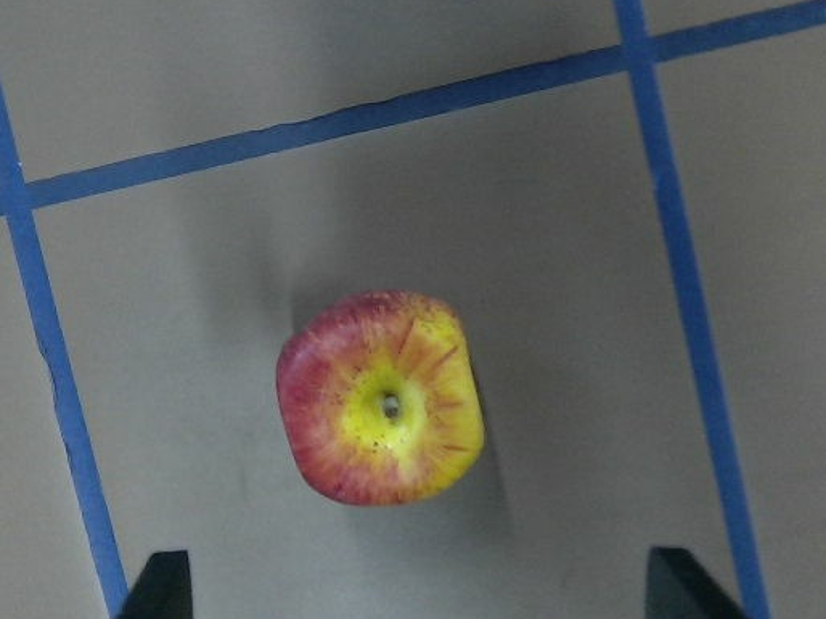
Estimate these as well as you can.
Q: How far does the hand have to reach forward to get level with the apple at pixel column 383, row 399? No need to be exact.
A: Something like 3 inches.
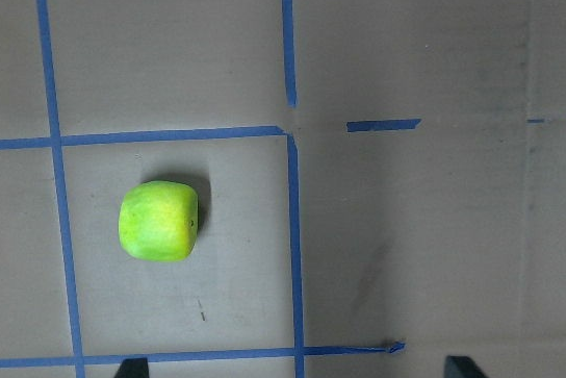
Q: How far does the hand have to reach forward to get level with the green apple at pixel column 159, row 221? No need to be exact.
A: Something like 11 inches.
